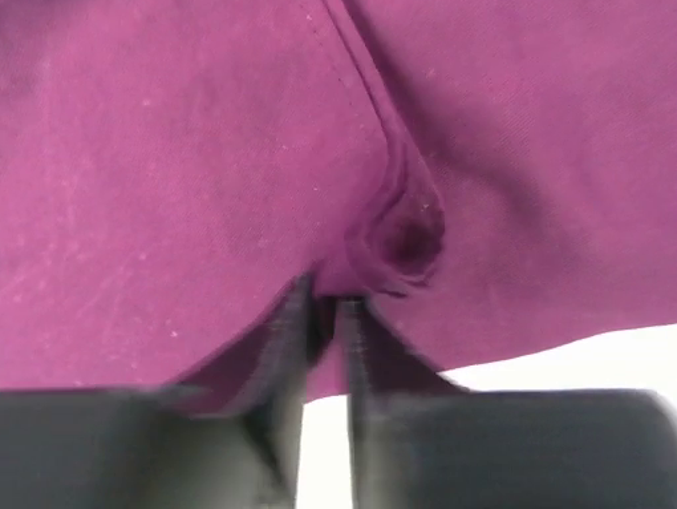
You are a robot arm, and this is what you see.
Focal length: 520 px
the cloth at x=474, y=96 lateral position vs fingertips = right by 0.040m
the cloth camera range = 0.141m
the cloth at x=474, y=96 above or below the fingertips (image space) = above
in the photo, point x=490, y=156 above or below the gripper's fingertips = above
